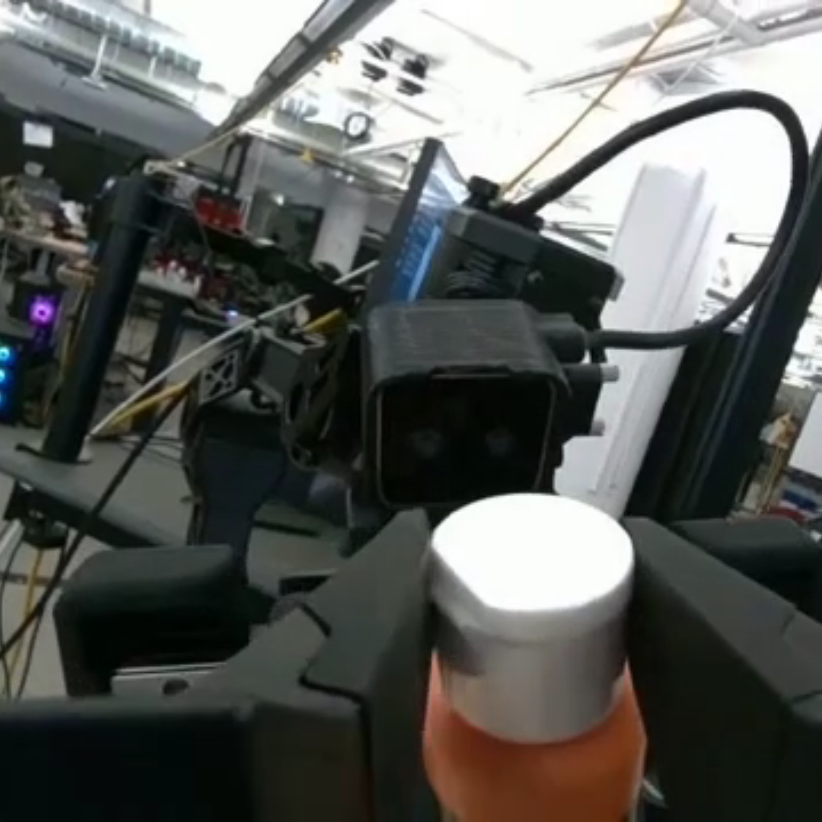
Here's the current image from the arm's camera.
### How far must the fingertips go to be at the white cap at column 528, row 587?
about 0.023 meters

